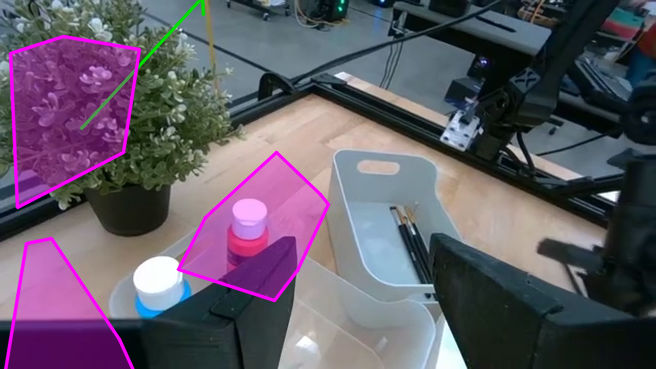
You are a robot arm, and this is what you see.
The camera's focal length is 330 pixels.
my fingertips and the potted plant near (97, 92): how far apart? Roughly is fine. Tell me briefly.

Looks like 8 in.

